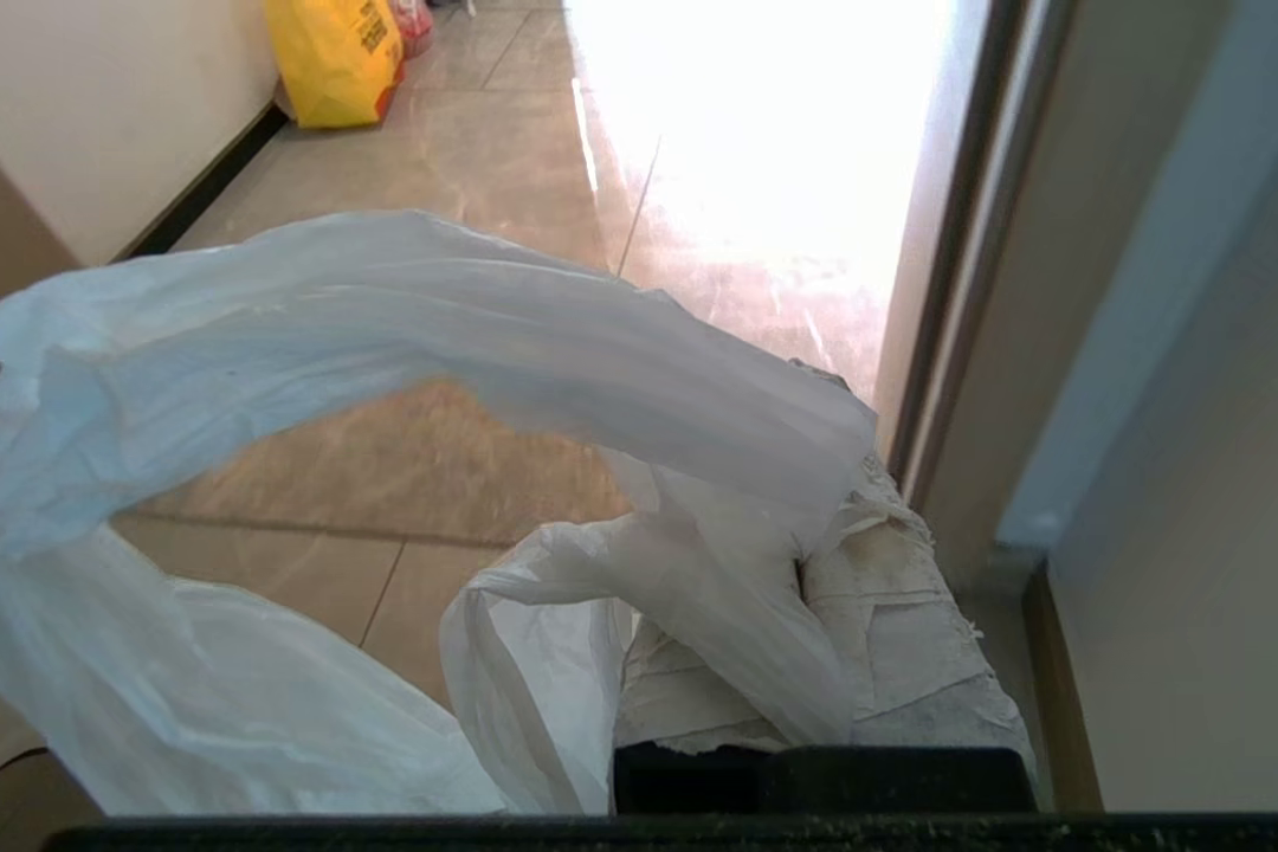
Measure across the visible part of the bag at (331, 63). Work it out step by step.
Real span ≈ 23.0 cm
Opposite edges: (278, 63), (401, 63)
Span in pixels = 401 - 278 = 123 px
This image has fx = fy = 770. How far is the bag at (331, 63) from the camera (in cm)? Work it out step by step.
Distance from the camera = focal length × real span / span in pixels = 770 × 23.0 / 123 = 144.0 cm
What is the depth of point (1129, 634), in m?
0.590
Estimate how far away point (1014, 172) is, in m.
0.464
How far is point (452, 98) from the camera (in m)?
1.586
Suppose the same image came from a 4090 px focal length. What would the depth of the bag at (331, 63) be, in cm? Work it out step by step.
Distance from the camera = focal length × real span / span in pixels = 4090 × 23.0 / 123 = 764.8 cm
